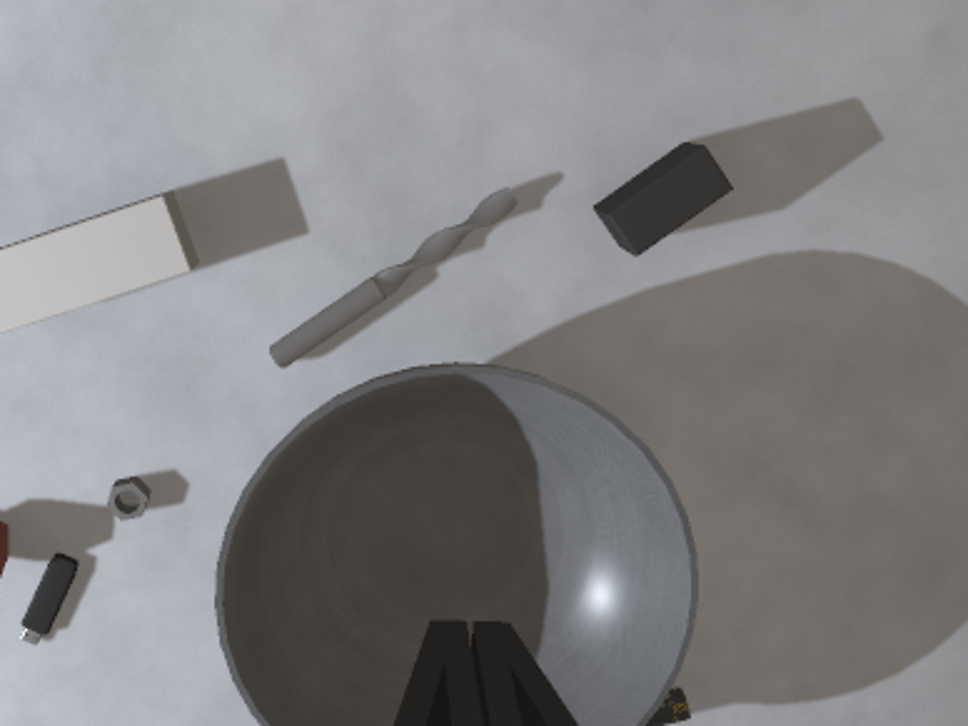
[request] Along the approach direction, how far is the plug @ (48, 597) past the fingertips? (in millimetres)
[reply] Roughly 301 millimetres.
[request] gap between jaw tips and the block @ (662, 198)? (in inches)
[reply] I estimate 11.9 inches.
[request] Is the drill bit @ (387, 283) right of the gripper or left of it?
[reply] It's left for the drill bit @ (387, 283).
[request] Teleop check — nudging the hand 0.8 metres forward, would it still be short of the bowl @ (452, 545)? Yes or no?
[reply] no
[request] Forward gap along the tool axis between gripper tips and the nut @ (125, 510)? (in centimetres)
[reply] About 30.2 centimetres.
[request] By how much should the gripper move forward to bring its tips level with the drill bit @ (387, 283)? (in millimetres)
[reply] Something like 302 millimetres.
